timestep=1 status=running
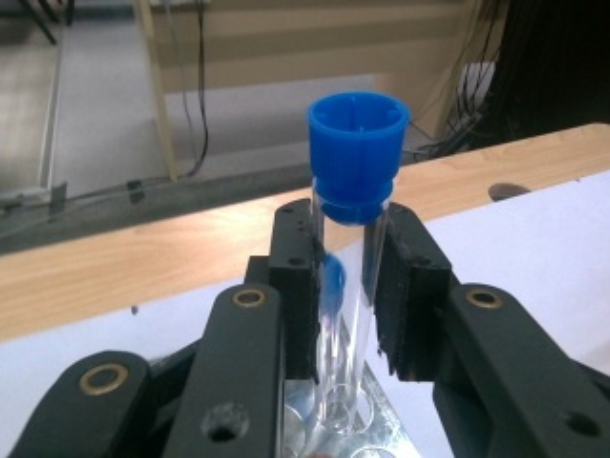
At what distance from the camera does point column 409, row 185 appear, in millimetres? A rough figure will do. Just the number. 408
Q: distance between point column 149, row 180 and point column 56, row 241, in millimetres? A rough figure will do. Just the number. 405
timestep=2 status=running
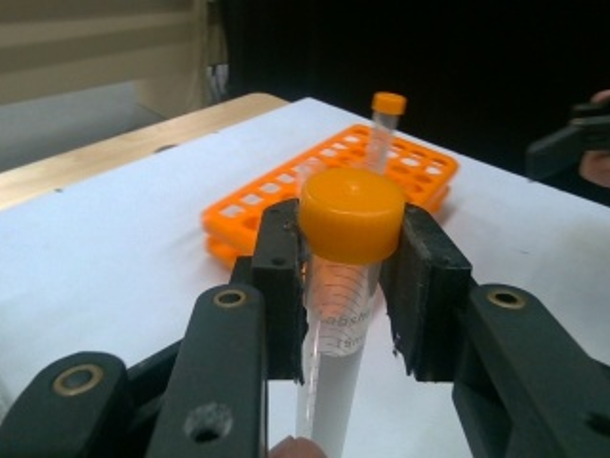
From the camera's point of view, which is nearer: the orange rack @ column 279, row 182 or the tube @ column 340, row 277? tube
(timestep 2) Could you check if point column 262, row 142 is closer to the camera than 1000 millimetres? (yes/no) yes
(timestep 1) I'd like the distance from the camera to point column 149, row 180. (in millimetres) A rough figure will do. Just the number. 1559
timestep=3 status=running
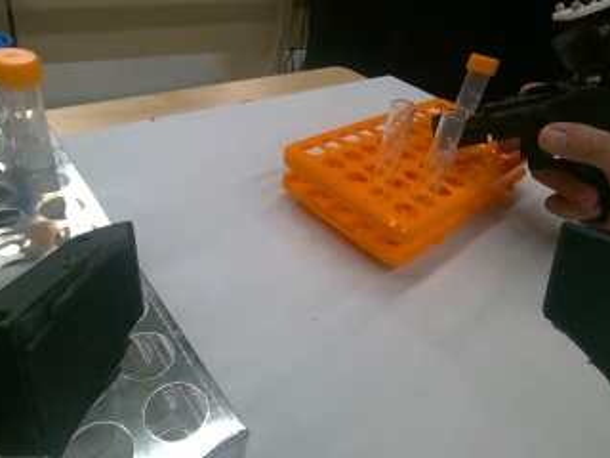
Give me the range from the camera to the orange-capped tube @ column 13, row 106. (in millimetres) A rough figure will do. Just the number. 187
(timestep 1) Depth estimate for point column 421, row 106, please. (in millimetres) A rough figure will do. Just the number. 1862
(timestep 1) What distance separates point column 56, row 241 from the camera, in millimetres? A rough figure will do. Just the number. 1280
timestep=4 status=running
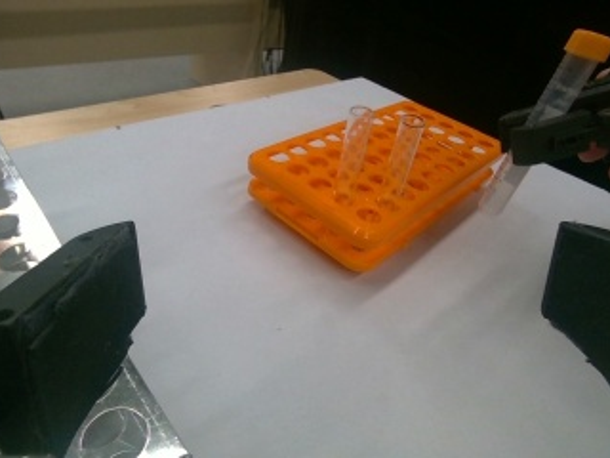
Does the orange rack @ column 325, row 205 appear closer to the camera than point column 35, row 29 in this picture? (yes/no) yes
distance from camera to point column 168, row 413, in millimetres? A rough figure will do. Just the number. 205
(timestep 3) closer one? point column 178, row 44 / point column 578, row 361 point column 578, row 361
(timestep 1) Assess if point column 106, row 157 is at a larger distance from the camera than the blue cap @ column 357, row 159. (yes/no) yes
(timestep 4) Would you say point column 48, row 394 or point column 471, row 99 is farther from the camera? point column 471, row 99
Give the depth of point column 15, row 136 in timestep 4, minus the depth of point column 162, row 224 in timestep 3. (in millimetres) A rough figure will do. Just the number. 106
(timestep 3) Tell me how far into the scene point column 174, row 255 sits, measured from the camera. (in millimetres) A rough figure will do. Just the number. 282
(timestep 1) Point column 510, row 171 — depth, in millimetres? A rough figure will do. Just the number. 440
